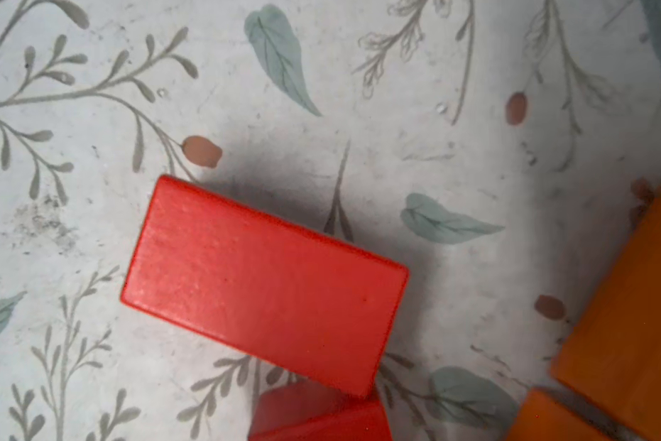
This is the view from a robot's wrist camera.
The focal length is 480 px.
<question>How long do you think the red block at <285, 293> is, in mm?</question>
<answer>~56 millimetres</answer>
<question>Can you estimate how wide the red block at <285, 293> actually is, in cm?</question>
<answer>~2.7 centimetres</answer>
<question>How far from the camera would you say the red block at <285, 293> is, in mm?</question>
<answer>~101 millimetres</answer>
